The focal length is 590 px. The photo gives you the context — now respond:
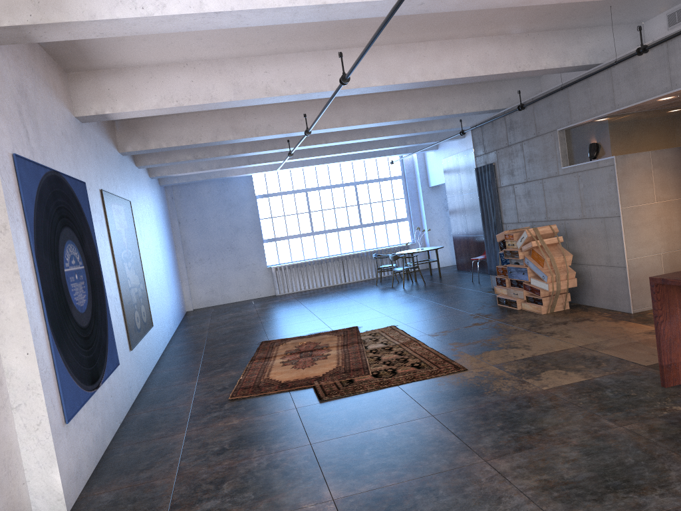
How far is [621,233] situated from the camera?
7.97 m

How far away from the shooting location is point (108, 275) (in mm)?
7097

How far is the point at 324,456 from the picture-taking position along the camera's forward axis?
4.69 metres

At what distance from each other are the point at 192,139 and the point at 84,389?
18.2ft

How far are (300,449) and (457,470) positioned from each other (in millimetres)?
1455

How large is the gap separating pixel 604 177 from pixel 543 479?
5.51m

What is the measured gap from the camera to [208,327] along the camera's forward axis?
42.2 feet

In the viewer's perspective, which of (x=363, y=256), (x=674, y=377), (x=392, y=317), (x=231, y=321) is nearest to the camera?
(x=674, y=377)

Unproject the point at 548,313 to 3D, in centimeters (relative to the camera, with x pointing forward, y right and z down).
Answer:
(886, 275, 68)

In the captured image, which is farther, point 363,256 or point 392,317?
point 363,256

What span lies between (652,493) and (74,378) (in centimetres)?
444

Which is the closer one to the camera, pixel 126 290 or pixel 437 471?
pixel 437 471

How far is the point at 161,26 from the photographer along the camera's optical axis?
444 centimetres

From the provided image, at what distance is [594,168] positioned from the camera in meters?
8.32

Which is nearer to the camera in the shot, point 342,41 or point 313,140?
point 342,41

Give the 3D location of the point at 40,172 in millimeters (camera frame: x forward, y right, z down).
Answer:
(5053, -2786, -821)

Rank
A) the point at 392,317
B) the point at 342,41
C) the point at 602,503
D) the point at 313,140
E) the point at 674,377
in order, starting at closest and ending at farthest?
the point at 602,503 < the point at 674,377 < the point at 342,41 < the point at 392,317 < the point at 313,140

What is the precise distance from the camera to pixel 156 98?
6.95 m

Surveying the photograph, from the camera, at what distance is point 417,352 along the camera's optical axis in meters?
7.60

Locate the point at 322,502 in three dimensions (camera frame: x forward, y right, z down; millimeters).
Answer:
(3913, -282, 1552)

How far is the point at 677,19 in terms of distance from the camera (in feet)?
25.5

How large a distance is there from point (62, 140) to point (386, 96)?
5.93 m

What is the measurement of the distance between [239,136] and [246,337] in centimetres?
363
